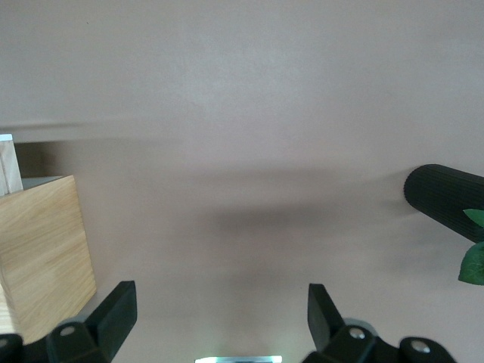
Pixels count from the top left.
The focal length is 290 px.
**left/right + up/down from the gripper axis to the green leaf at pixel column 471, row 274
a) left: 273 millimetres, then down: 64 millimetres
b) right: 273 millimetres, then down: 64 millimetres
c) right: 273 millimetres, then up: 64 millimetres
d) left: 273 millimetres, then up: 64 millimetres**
b

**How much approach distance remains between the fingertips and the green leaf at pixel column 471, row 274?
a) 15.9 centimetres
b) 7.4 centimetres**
a

